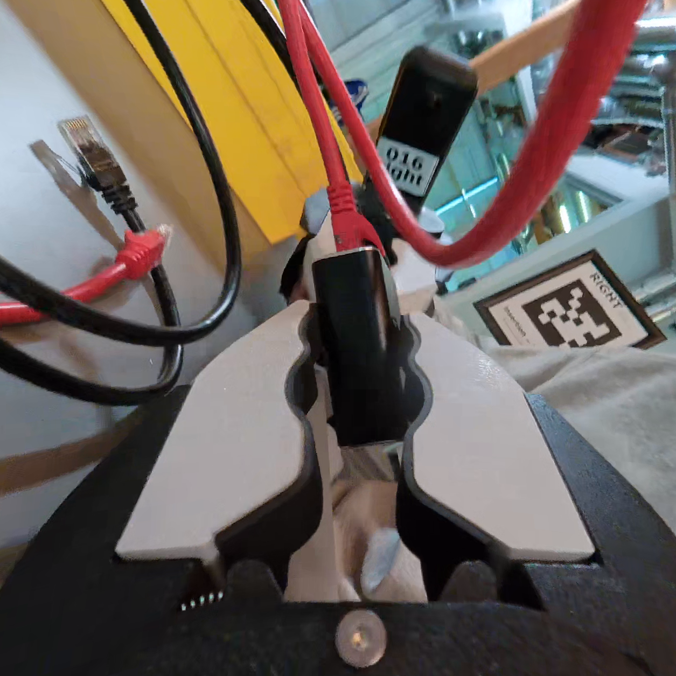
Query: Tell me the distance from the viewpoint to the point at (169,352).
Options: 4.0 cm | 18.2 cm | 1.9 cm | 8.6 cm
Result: 18.2 cm
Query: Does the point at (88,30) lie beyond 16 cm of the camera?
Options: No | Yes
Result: Yes
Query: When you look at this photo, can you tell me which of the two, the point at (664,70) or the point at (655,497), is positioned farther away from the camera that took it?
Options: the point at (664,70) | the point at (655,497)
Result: the point at (664,70)
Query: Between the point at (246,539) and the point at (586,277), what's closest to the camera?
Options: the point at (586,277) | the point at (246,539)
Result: the point at (246,539)
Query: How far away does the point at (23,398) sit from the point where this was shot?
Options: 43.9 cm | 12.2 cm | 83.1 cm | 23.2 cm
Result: 12.2 cm
